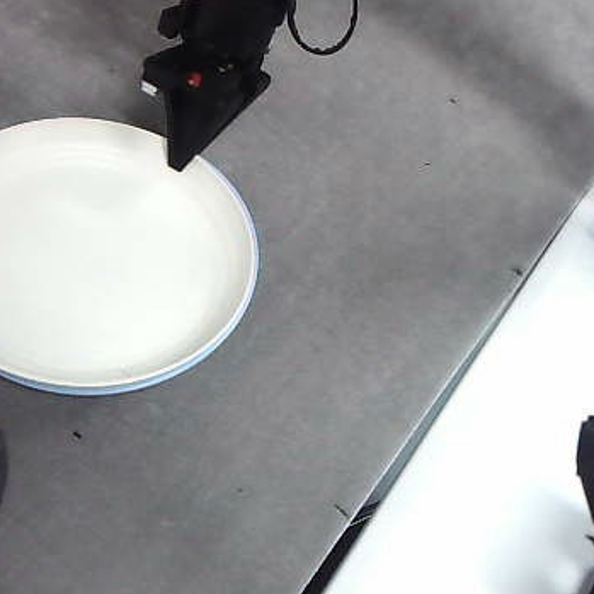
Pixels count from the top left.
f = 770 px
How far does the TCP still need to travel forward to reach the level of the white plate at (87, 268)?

35.9 cm along the approach axis.

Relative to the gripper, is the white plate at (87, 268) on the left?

Yes

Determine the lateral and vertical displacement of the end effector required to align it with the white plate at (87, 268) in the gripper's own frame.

It's 13.5 cm to the left and 11.1 cm down in the gripper's frame.

